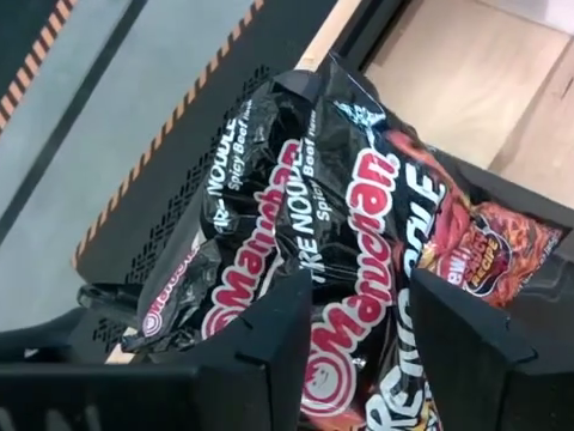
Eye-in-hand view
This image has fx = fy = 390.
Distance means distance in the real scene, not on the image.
the spot at pixel <531, 158> distance from the spot at pixel <572, 101>:
3.9 cm.
distance camera to the spot at pixel <531, 158>:
19.9 cm.
est. distance the spot at pixel <572, 72> to the spot at pixel <243, 89>:
19.7 cm.
the spot at pixel <572, 101> depth from viewpoint:
19.6 cm.
distance between the spot at pixel <507, 113> and the spot at pixel <421, 90>:
5.1 cm.
